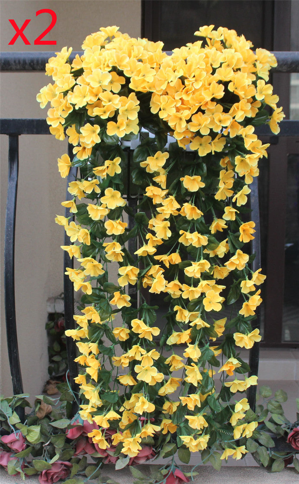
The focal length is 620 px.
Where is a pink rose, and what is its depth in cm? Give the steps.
Position in the image: (81, 429)
Edge pixels: (65, 434), (97, 425)
Size in pixels = √((97 - 65)² + (434 - 425)²) = 33 px
Real size ≈ 6.6 cm
Depth = focal length × real size / size in pixels = 620 × 6.6 / 33 = 124.0 cm
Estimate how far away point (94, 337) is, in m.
1.133
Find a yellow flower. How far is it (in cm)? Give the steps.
Position in the image: (144, 329)
Edge pixels: (131, 323), (157, 335)
Size in pixels = √((157 - 131)² + (335 - 323)²) = 29 px
Real size ≈ 5.1 cm
Depth = focal length × real size / size in pixels = 620 × 5.1 / 29 = 109.0 cm
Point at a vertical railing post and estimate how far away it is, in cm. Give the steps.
Position in the image: (10, 268)
Edge pixels: (10, 136), (21, 419)
Size in pixels = √((21 - 10)² + (419 - 136)²) = 283 px
Real size ≈ 58.1 cm
Depth = focal length × real size / size in pixels = 620 × 58.1 / 283 = 127.3 cm
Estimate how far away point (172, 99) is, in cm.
105.0
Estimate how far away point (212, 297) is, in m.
1.092
